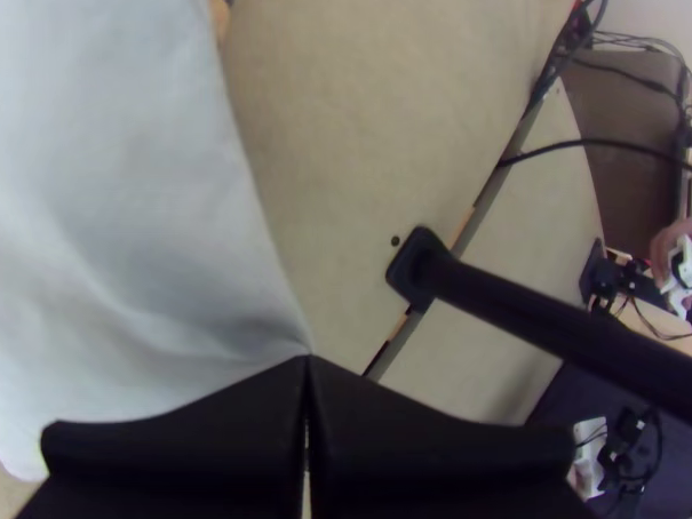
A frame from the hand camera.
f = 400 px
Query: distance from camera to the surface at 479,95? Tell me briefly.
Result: Approximately 26.1 centimetres.
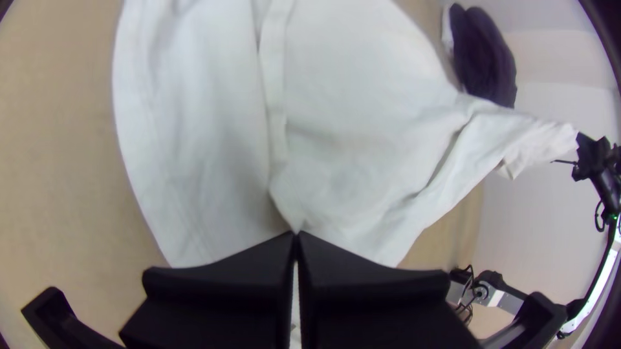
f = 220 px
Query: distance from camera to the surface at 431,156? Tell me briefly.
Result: Approximately 20.3 centimetres.
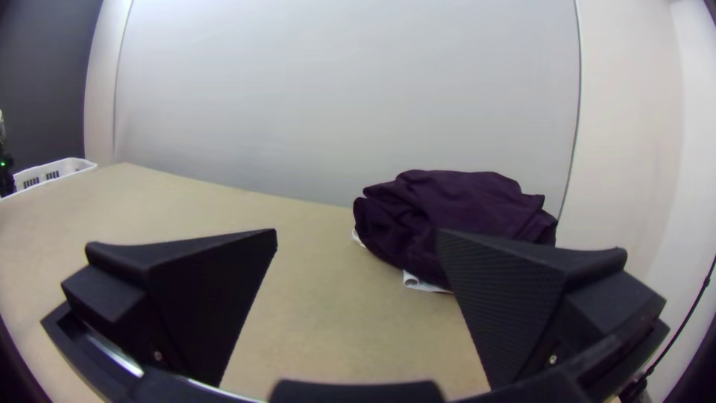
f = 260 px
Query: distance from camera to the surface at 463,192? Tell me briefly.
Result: Approximately 34.1 centimetres.
